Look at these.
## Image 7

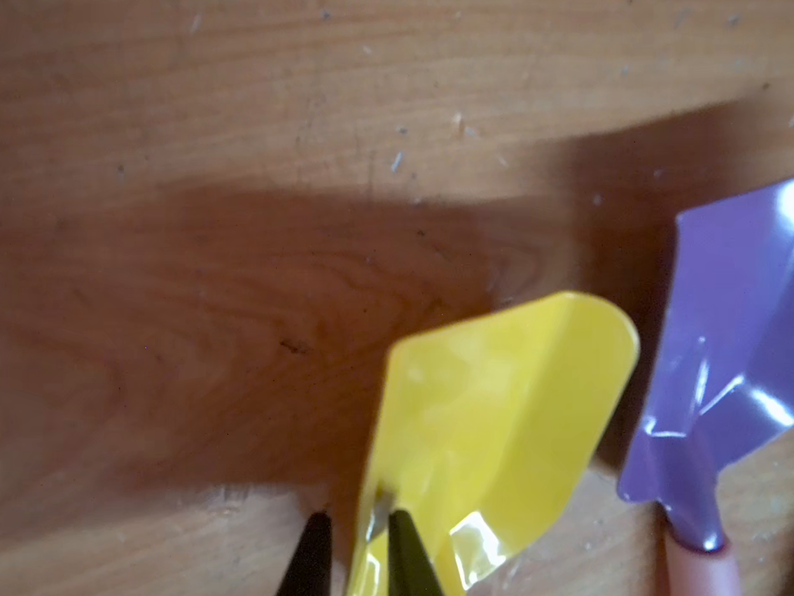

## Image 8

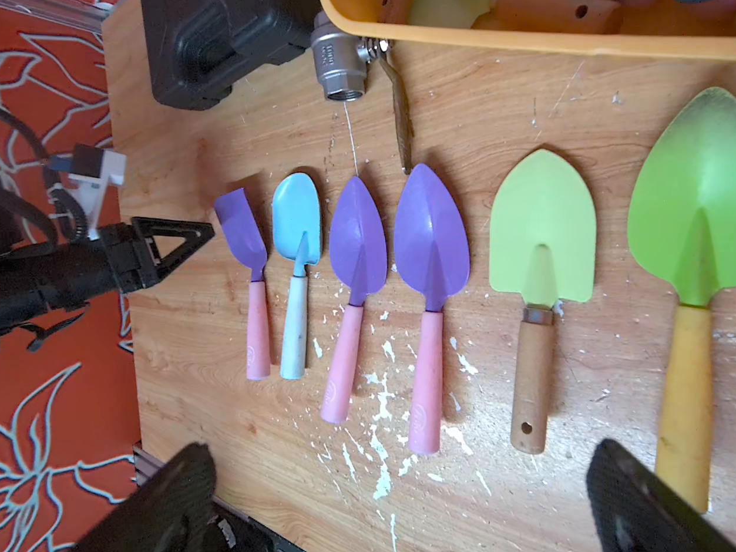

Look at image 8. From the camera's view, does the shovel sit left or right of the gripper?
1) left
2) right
2) right
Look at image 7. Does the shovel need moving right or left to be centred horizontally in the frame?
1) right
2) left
2) left
